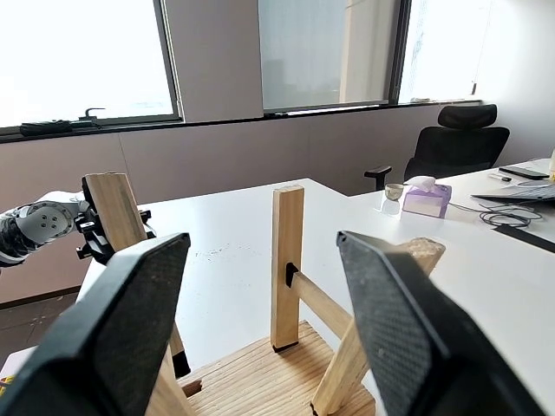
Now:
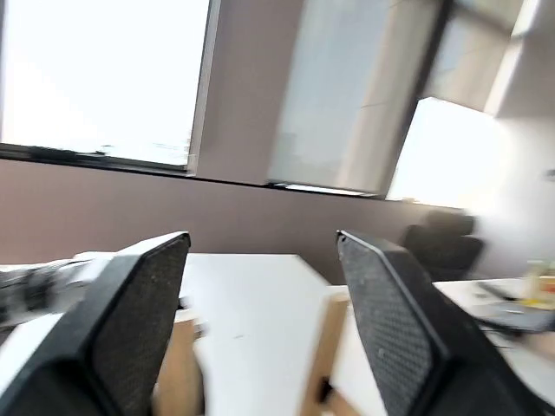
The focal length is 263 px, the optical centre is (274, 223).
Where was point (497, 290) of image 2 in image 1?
[522, 173]
